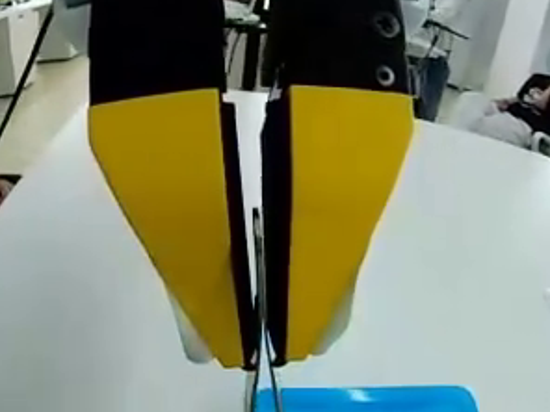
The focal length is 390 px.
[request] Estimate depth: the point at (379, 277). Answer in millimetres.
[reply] I'd say 320 millimetres.
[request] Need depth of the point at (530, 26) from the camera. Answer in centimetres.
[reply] Around 298.6 centimetres.
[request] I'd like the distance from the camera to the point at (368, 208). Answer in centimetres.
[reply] 6.3 centimetres.
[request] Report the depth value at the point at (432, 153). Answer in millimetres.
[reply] Roughly 578 millimetres.
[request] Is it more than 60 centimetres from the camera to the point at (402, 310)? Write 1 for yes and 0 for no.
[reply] 0
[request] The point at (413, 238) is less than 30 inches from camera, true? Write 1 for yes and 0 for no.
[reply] 1
